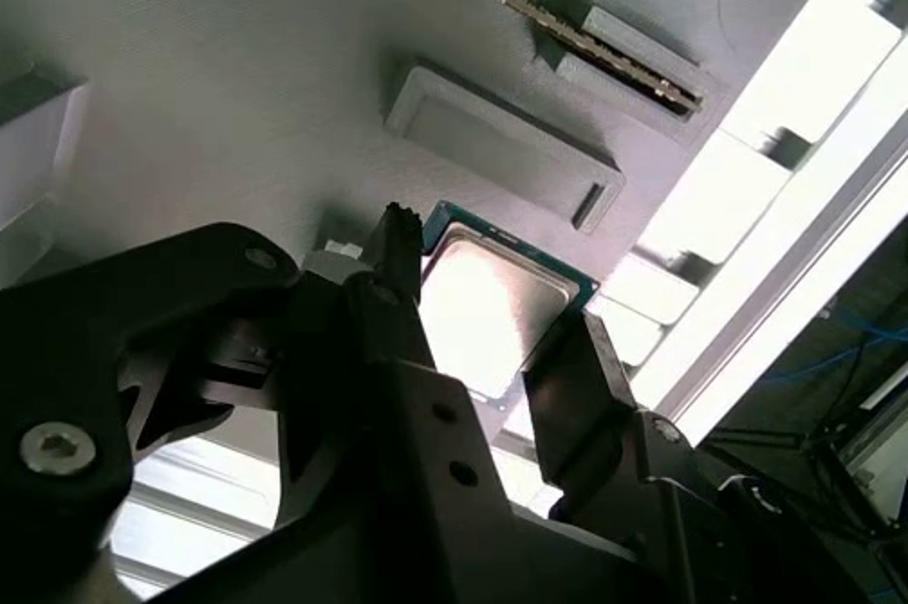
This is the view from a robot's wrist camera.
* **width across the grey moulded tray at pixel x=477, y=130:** 0.017 m
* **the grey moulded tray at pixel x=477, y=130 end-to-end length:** 0.058 m
